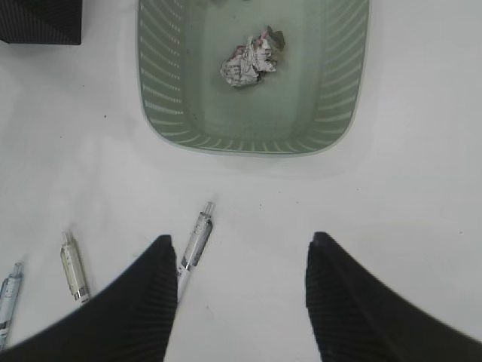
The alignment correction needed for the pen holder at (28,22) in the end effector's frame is 15.7 cm left and 5.6 cm up.
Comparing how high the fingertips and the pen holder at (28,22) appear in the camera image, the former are lower.
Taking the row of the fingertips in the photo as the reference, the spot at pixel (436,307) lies below it.
